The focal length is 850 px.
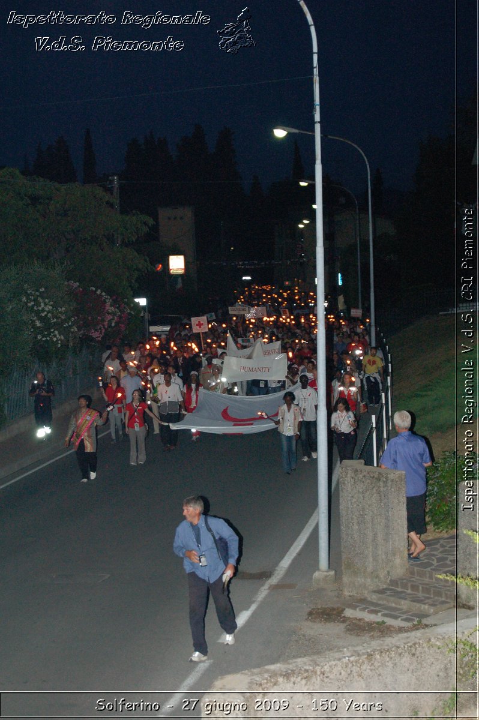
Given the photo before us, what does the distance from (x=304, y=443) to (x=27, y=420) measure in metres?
9.44

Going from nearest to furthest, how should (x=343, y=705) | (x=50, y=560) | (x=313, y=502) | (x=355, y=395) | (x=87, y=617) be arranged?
(x=343, y=705)
(x=87, y=617)
(x=50, y=560)
(x=313, y=502)
(x=355, y=395)

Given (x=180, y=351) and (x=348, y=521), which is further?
(x=180, y=351)

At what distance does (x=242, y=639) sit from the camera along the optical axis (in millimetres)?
8195

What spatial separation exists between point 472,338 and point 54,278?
1293cm

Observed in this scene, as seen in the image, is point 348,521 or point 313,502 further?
point 313,502

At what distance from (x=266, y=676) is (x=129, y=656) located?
269 centimetres

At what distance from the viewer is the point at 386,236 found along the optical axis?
216 ft

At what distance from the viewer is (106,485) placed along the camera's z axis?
50.9ft

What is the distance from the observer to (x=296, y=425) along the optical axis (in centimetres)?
1576

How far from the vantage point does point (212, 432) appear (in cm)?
1900

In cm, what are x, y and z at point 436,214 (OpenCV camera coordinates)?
(1039, -770, 4500)

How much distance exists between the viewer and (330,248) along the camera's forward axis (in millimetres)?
41031

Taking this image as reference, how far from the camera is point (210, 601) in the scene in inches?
378

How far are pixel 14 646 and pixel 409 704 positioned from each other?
3930 mm

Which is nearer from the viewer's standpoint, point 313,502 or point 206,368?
point 313,502

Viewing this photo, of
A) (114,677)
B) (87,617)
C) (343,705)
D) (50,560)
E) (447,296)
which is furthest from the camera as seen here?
(447,296)

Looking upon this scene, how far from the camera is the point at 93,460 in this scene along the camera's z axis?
15.8 meters

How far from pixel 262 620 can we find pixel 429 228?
3908 cm

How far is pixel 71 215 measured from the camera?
34062mm

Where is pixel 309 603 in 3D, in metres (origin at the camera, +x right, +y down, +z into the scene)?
(0.75, 2.63, 9.18)

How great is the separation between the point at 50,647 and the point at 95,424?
7.69 m

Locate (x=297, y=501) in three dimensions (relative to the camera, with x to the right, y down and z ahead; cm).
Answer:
(95, 233, 1398)
